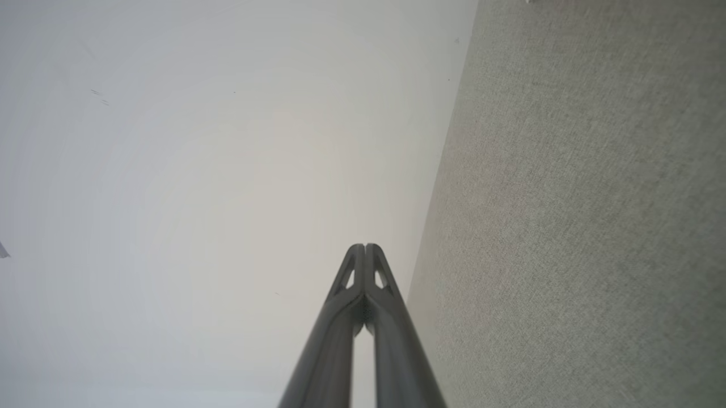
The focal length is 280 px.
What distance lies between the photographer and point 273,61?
519 millimetres

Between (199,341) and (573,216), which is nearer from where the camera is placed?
(573,216)

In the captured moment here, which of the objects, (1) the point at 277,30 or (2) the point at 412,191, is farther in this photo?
(2) the point at 412,191

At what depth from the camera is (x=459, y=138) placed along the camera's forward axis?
318 mm

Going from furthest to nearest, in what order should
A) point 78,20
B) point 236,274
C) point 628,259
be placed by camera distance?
point 236,274 → point 78,20 → point 628,259

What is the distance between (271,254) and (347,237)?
196 millimetres

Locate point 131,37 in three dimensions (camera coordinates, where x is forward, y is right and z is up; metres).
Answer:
(0.481, -0.410, 0.295)

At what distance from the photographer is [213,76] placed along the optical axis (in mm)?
521

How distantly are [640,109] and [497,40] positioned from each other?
0.167 metres

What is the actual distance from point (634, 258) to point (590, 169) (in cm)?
4.9

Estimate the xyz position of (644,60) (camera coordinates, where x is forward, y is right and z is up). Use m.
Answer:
(0.119, 0.127, 0.064)

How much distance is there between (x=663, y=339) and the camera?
0.108 m

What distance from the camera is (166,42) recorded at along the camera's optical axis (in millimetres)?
490

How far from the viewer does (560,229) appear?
16.4 centimetres

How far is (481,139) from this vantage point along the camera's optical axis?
0.860 feet

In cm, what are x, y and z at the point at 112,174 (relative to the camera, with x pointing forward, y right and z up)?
(58.7, -53.6, 5.9)

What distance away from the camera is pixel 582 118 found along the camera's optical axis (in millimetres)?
152

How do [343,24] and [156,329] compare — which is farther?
[156,329]

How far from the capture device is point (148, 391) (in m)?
0.837

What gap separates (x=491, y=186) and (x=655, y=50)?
137 millimetres

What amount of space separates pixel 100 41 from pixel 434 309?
2.349 feet

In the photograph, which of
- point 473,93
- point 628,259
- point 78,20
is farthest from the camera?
point 78,20

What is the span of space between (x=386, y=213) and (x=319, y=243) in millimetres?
183
